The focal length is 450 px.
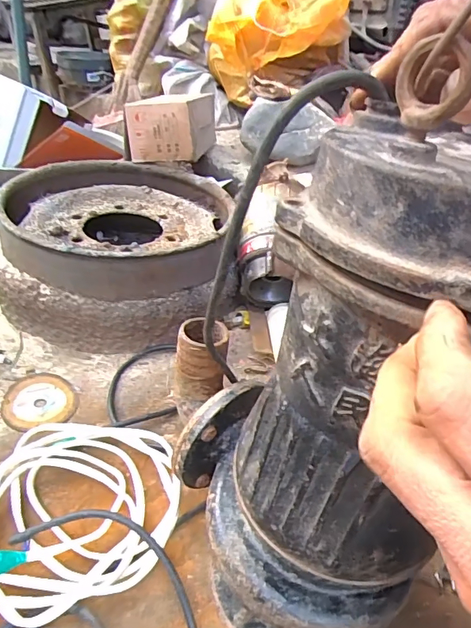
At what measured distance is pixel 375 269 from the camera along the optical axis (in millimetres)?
182

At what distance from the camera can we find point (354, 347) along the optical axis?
212 mm

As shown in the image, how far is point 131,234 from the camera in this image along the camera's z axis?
1.037 meters

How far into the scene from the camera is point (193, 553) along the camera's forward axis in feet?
1.471

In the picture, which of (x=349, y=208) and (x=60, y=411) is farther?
(x=60, y=411)

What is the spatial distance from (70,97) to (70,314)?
121.1cm

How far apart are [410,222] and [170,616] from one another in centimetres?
40.6

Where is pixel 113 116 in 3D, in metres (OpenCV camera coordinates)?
(-0.366, -0.594, 1.363)

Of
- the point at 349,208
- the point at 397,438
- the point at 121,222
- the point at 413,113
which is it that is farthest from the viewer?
the point at 121,222

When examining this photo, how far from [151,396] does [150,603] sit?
10.66 inches

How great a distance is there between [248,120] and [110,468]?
81.8 cm

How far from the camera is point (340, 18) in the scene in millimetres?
1012

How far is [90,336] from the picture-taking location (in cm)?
66.9

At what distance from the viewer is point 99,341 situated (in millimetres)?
674

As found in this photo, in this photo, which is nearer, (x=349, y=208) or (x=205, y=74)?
(x=349, y=208)

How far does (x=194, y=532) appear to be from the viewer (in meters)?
0.465

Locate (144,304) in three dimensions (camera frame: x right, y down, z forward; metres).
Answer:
(-0.136, -0.013, 0.669)

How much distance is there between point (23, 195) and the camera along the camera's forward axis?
809 millimetres

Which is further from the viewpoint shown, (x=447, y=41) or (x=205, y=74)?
(x=205, y=74)

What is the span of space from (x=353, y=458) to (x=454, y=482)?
0.116m

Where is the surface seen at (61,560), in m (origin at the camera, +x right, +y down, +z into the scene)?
(-0.163, 0.232, 0.412)

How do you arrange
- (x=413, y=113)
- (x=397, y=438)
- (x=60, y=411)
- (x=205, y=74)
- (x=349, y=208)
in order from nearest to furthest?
(x=397, y=438) → (x=413, y=113) → (x=349, y=208) → (x=60, y=411) → (x=205, y=74)

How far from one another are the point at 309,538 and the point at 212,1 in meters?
1.454
